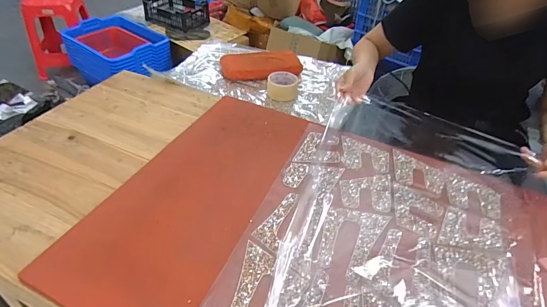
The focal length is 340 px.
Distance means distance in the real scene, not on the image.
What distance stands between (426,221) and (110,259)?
0.548m

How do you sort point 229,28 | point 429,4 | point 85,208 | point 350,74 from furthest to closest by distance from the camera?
1. point 229,28
2. point 429,4
3. point 350,74
4. point 85,208

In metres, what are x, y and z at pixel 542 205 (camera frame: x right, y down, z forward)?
(0.450, 0.086, 0.569)

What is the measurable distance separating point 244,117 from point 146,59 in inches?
50.94

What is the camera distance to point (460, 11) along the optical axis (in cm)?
86.8

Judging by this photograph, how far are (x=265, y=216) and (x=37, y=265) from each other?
1.183 ft

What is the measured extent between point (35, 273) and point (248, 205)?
34.1 centimetres

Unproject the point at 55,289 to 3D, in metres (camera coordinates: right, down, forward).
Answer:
(-0.314, 0.197, 0.491)

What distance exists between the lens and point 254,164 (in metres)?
0.716

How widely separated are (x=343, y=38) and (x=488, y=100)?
3.674 feet

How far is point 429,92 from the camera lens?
0.994 meters

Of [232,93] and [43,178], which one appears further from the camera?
[232,93]

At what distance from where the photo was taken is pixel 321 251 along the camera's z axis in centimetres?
56.8

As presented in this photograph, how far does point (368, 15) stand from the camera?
1701 millimetres

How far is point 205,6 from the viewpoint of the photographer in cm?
214.9

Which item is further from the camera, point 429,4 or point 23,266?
point 429,4

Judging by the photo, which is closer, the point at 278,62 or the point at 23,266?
the point at 23,266

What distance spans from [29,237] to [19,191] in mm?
118

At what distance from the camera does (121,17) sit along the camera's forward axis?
6.998ft

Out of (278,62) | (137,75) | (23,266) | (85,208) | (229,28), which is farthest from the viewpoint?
(229,28)

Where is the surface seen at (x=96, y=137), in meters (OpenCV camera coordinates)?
(-0.398, -0.036, 0.768)

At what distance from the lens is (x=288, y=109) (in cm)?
101.0

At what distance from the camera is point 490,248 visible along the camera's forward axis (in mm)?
589
